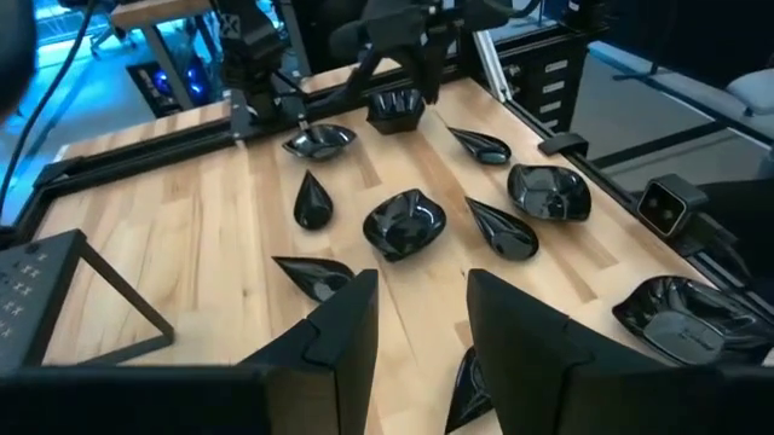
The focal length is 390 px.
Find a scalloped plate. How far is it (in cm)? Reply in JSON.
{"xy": [405, 226], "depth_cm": 41.9}
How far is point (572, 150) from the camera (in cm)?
50.9
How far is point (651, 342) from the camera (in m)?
0.30
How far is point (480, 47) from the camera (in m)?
0.63
